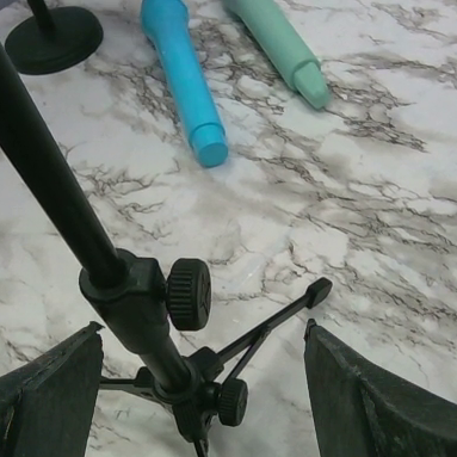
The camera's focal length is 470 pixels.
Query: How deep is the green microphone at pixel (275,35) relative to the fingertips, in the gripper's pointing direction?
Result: Approx. 35.3 cm.
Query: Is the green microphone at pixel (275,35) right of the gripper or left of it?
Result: Right.
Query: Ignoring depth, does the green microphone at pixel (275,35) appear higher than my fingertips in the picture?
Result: Yes.
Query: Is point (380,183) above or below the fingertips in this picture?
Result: Above.
